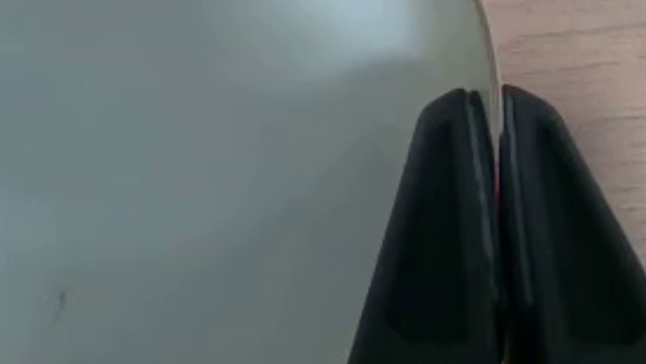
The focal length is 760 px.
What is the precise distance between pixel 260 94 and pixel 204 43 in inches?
0.63

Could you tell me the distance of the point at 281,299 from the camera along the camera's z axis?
0.478 ft

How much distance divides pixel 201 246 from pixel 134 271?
14 mm

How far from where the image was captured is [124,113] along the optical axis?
157 mm

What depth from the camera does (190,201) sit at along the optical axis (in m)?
0.152

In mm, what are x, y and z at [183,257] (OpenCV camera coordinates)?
(-26, 14, 151)

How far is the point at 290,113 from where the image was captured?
15.0 cm

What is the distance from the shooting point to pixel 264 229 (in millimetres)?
149

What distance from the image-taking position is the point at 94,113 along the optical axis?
15.9 cm

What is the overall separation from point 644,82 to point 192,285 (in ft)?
0.320

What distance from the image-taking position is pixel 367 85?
14.6cm

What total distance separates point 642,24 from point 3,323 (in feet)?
0.457

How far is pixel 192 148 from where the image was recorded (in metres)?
0.154

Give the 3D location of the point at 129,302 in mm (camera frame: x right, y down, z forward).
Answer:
(-36, 23, 152)

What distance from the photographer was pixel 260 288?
0.147 meters

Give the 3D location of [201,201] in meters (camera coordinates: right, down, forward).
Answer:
(-0.023, 0.004, 0.152)
